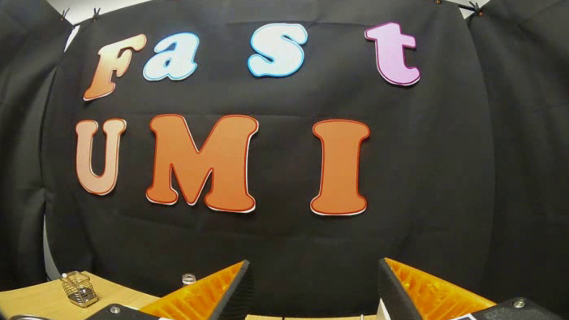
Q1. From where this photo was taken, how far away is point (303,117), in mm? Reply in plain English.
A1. 716mm from the camera.

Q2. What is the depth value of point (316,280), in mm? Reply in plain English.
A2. 659mm.

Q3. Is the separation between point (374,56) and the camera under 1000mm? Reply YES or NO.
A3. YES

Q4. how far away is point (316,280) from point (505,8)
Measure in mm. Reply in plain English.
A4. About 1278mm apart.

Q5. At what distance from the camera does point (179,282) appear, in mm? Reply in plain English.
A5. Around 692mm.

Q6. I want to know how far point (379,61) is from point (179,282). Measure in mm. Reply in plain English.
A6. approx 1010mm

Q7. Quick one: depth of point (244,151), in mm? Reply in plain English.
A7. The depth is 716mm.

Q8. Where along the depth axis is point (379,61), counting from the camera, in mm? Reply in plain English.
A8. 714mm.

